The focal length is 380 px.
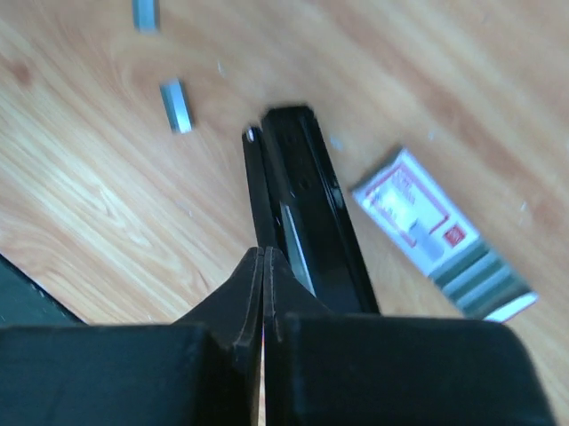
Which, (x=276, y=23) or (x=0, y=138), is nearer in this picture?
(x=276, y=23)

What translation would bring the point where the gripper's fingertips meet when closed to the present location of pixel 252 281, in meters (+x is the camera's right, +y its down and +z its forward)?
(0.006, 0.002, -0.045)

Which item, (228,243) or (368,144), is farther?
(228,243)

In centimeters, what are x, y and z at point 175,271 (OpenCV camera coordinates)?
(-7.3, 3.9, 25.3)

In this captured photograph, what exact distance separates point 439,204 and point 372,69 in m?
0.084

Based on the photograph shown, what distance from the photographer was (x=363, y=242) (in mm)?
240

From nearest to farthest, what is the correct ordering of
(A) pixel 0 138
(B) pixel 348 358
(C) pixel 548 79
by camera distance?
(B) pixel 348 358 → (C) pixel 548 79 → (A) pixel 0 138

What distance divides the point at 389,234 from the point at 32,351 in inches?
8.36

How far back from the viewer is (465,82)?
214 millimetres

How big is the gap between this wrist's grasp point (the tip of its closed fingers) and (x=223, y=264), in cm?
10.5

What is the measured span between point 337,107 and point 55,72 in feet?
0.567

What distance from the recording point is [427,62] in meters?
0.212

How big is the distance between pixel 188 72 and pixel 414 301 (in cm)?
19.9

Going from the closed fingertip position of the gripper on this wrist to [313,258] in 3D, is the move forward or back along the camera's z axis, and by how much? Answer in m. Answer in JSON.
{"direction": "forward", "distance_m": 0.022}

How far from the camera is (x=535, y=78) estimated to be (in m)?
0.212

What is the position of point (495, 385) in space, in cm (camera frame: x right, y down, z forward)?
(1.7, 1.4, 3.1)

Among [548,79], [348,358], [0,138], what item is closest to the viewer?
[348,358]

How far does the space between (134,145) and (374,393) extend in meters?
0.233

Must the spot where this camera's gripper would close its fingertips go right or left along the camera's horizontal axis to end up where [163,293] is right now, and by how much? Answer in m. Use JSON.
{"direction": "left", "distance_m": 0.069}

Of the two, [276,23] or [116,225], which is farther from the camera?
[116,225]

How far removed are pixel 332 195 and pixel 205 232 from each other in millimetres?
97

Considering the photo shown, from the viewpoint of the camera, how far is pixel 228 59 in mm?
217

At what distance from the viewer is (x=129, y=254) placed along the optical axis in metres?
0.252

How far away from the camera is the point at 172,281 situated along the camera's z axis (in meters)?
0.255

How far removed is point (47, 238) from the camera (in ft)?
0.830

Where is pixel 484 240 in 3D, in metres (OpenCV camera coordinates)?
(0.118, 0.016, 0.232)

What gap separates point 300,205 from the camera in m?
0.179
